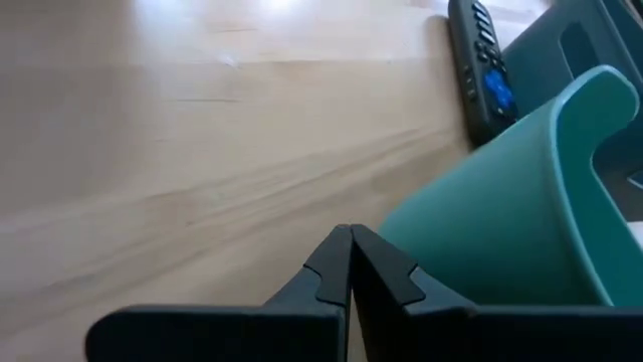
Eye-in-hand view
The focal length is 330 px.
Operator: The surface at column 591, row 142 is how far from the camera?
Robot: That's 15.8 centimetres.
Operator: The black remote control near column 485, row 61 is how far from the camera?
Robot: That's 22.5 centimetres.
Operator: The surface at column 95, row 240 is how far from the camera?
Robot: That's 9.2 centimetres.
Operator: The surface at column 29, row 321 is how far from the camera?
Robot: That's 7.9 centimetres.
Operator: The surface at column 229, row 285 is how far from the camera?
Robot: That's 10.7 centimetres.
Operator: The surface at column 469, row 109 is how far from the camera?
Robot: That's 21.6 centimetres.
